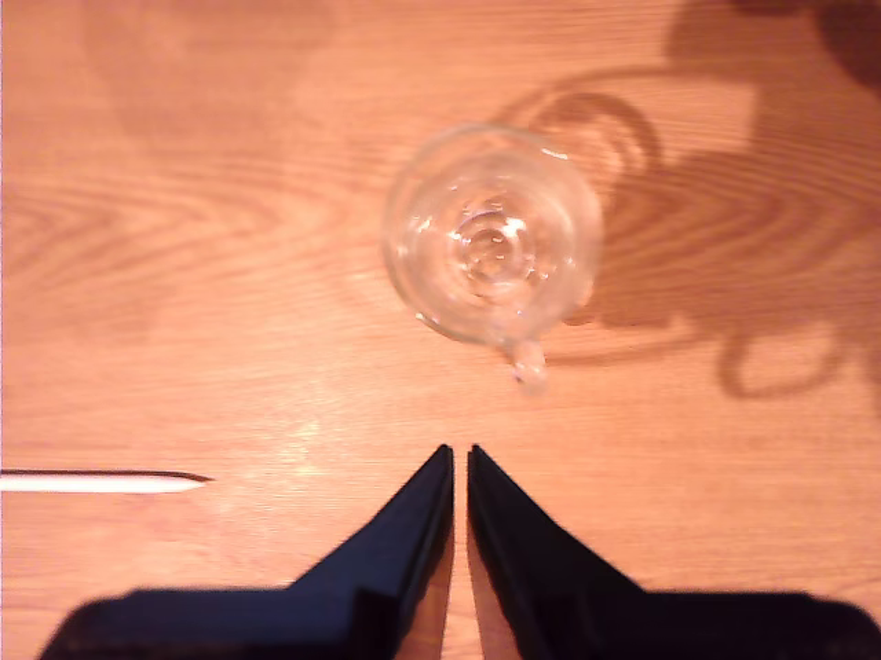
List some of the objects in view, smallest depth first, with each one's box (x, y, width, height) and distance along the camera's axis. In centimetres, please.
clear glass cup: [383, 125, 219, 265]; 29.2 cm
white pencil: [0, 470, 211, 24]; 31.2 cm

